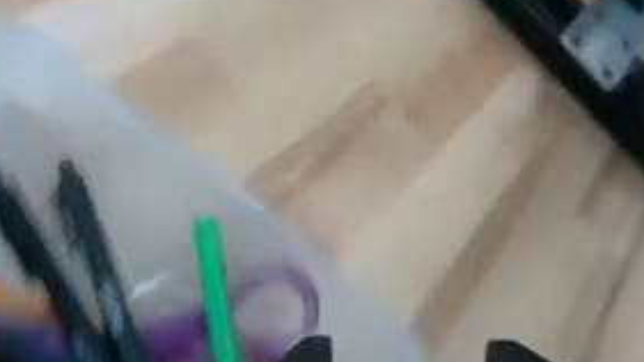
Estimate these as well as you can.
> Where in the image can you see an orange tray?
no orange tray in view
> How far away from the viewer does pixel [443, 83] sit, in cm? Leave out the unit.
45.7
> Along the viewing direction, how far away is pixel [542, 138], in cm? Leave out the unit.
47.9
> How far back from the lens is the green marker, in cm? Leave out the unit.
28.0
